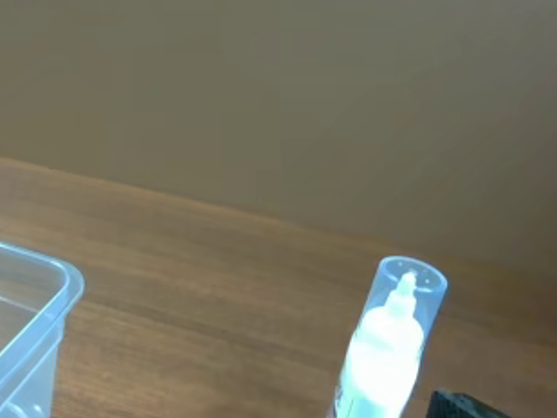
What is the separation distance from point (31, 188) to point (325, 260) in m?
0.309

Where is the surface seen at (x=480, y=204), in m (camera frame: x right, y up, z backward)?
(0.191, 0.005, -0.619)

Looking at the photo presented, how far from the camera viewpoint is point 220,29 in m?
0.563

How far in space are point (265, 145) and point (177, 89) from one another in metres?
0.107

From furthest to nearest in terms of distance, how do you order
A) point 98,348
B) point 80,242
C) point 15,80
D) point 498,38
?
point 15,80
point 498,38
point 80,242
point 98,348

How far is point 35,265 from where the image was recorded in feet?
0.948

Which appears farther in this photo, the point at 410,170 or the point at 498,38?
the point at 410,170

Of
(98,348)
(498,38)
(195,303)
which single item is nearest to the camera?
(98,348)

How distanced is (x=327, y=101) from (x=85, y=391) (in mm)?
362

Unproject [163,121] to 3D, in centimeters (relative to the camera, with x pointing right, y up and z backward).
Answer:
(-12.1, 9.2, -60.4)

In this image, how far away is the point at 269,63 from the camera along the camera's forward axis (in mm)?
574

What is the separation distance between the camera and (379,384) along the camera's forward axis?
0.274m

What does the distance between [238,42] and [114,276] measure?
25.6cm

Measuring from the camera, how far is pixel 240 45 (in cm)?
56.8

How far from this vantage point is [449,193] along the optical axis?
0.617 metres

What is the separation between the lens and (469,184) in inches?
24.06

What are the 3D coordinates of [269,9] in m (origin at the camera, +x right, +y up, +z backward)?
(-0.010, 0.186, -0.553)

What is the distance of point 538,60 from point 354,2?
0.542 feet

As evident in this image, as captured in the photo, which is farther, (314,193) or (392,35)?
(314,193)

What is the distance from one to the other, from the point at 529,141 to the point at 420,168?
0.310 feet

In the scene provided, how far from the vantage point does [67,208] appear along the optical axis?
21.92 inches

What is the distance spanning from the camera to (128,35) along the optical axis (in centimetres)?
56.9

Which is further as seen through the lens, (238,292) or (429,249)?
(429,249)
